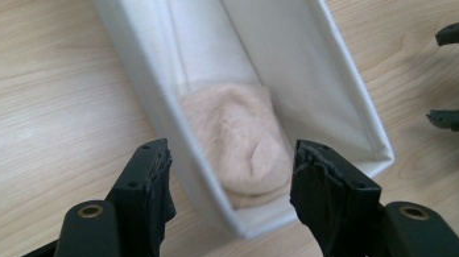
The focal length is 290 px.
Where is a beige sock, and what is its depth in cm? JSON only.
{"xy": [228, 108], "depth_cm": 20.1}
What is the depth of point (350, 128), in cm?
17.8
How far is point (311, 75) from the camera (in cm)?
19.0
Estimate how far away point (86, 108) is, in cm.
22.3
